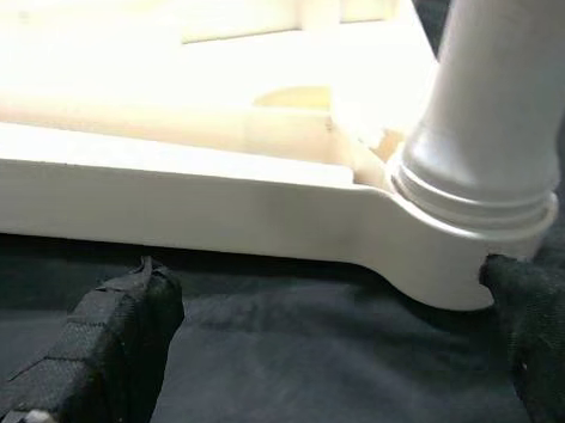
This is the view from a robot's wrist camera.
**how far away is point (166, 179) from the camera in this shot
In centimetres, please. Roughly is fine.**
That's 17 cm.

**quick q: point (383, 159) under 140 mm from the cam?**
Nope.

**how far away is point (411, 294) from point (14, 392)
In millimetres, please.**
I get 139 mm.

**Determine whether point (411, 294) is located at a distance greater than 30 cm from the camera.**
Nope.

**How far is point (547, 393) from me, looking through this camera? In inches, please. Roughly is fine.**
3 in, roughly.

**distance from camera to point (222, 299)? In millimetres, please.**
Somewhere near 179 mm.

